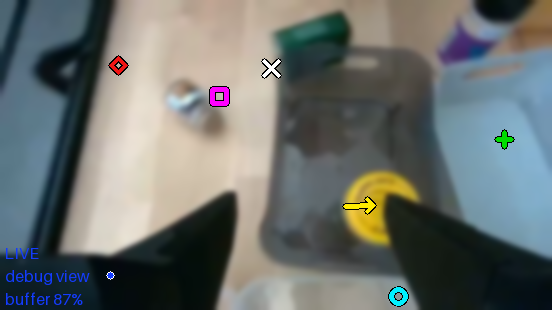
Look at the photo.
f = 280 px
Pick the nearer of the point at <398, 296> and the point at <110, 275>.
point at <110, 275>
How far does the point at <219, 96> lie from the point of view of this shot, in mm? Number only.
350
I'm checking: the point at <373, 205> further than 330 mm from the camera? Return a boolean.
False
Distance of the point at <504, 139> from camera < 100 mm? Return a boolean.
False
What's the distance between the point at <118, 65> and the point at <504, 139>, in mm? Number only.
482
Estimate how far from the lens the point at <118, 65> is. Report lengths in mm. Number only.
373
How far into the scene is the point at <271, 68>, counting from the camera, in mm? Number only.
355
